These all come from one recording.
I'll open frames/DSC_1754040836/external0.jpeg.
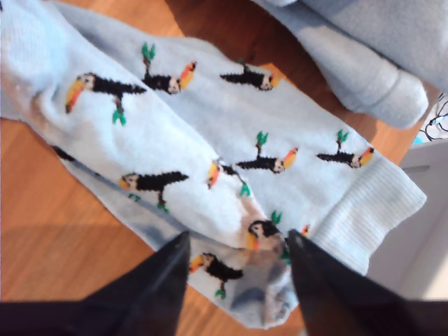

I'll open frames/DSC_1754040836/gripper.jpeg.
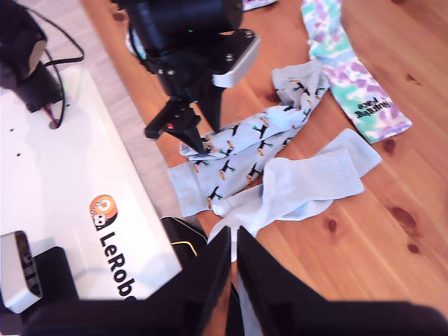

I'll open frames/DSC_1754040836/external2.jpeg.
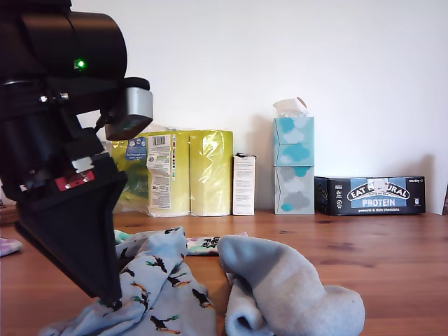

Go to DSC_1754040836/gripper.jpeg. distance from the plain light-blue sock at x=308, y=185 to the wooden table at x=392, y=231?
Somewhere around 4.8 inches.
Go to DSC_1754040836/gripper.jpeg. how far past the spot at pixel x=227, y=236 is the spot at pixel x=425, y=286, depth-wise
About 10.3 inches.
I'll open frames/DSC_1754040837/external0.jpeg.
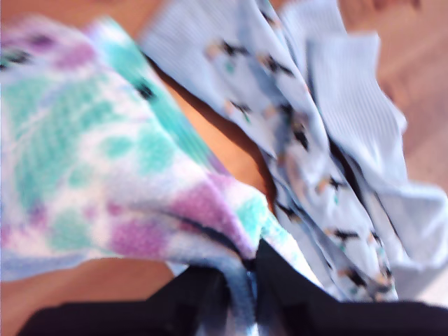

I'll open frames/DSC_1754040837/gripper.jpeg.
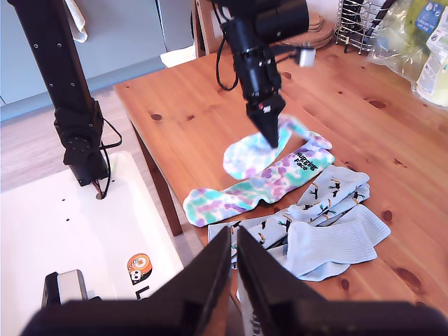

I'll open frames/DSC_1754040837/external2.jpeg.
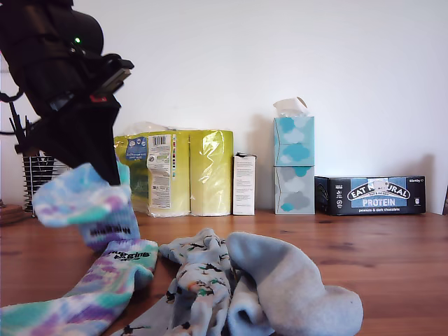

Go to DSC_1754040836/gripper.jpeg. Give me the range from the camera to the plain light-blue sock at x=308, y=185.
The depth is 16.7 inches.
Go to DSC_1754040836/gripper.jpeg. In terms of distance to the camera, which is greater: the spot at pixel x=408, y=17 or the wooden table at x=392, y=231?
My answer is the spot at pixel x=408, y=17.
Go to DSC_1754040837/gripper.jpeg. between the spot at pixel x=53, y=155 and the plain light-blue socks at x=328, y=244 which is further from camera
That would be the spot at pixel x=53, y=155.
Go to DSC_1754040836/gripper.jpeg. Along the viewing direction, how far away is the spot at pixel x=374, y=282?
That's 15.3 inches.
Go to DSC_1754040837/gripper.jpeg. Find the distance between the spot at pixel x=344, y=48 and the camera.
36.4 inches or so.
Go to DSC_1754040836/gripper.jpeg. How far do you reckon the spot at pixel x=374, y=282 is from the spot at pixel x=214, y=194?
That's roughly 8.9 inches.
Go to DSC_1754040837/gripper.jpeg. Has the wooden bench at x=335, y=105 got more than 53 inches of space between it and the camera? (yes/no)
No.
